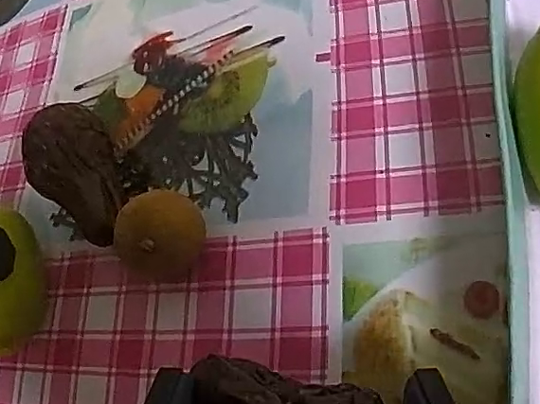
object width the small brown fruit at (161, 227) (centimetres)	2.5
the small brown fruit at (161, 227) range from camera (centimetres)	15.4
